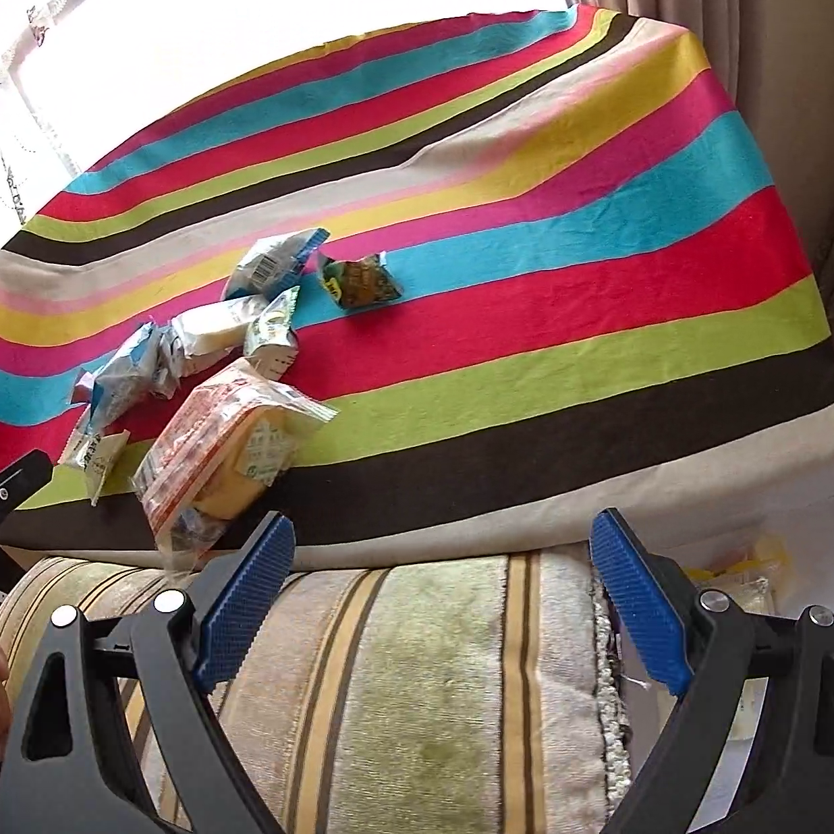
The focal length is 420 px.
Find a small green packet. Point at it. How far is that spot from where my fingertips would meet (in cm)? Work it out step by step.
Where the fingertips would meet: pixel (447, 519), depth ≈ 12.9 cm
Small green packet: pixel (364, 281), depth ≈ 26.4 cm
Ahead = object depth - fingertip depth = 26.4 - 12.9 = 13.5 cm
Right of the fingertips ≈ -5.4 cm
Down from the fingertips ≈ -11.9 cm
Distance = sqrt(ahead^2 + right^2 + down^2) = sqrt(13.5^2 + (-5.4)^2 + (-11.9)^2) = 18.8 cm
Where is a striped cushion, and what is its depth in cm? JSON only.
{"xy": [415, 686], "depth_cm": 11.8}
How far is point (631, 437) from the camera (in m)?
0.195
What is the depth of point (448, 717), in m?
0.108
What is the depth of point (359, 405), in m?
0.236
